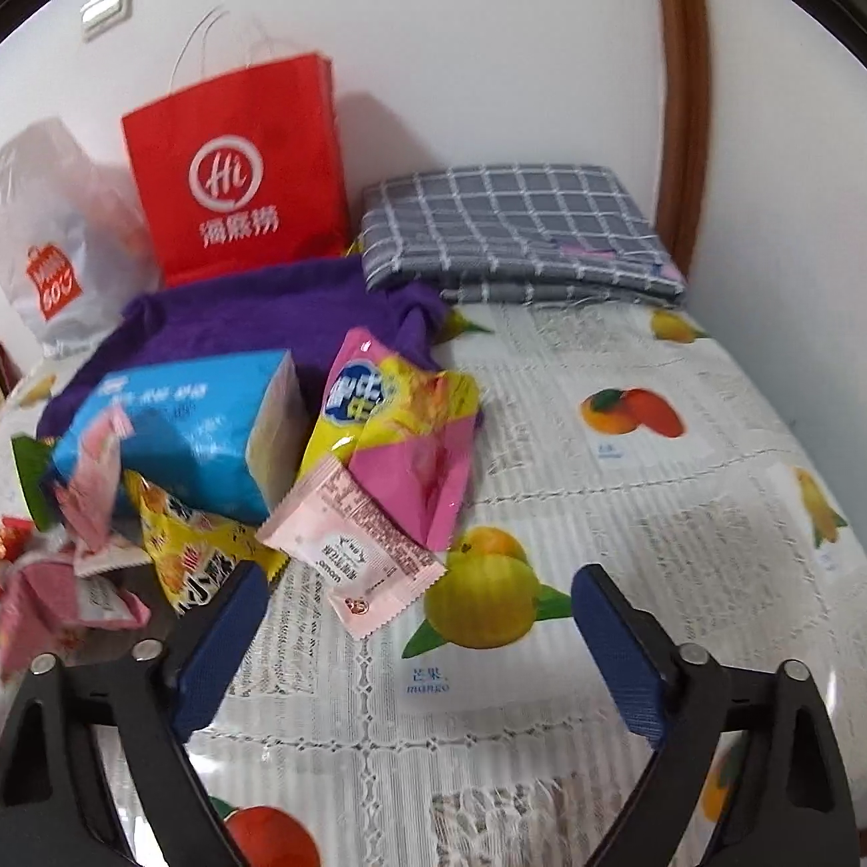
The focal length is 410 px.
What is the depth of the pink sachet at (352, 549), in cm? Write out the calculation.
Real size: about 7.7 cm
Opposite edges: (293, 487), (407, 607)
Size in pixels = sqrt((407 - 293)^2 + (607 - 487)^2) = 166 px
Distance = focal length * real size / size in pixels = 410 * 7.7 / 166 = 19.0 cm
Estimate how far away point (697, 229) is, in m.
0.440
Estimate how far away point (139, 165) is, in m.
0.284
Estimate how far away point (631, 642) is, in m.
0.071
